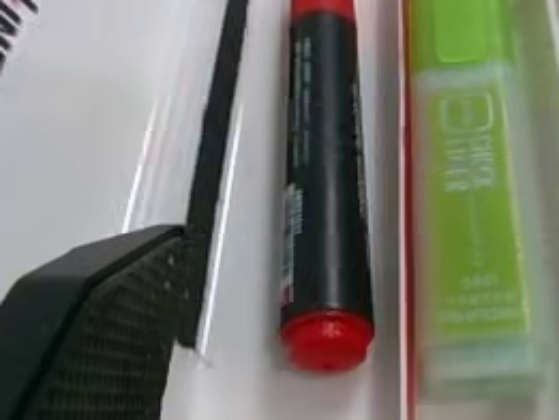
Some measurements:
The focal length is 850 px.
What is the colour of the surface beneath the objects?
White.
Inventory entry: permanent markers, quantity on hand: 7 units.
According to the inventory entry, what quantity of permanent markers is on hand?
7 units.
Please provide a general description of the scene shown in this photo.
A black marker with a red cap and a red end lies on a white surface, with a blurred green and whitish object bearing printed text to its right. A black gripper part appears at the lower left, next to a long, narrow black strip.
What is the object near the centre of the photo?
It is a marker pen with a black barrel.
Find the real distance, not the image one, between the spot at (x=93, y=376) and the red marker at (x=326, y=178). I need it in inches. Round it.
4 inches
